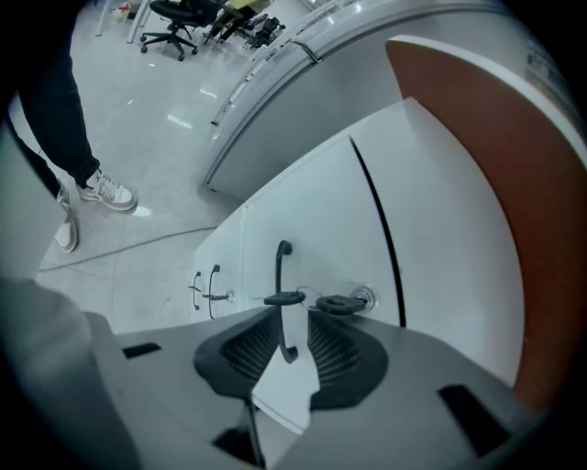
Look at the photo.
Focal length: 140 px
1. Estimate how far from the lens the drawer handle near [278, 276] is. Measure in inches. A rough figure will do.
~5 inches
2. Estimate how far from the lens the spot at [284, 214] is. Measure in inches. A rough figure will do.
~6 inches
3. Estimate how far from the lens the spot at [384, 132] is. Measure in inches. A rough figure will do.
~4 inches
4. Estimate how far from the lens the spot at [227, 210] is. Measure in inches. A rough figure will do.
~26 inches
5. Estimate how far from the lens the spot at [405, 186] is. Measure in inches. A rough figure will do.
~3 inches
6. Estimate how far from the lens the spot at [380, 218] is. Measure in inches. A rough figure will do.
~4 inches
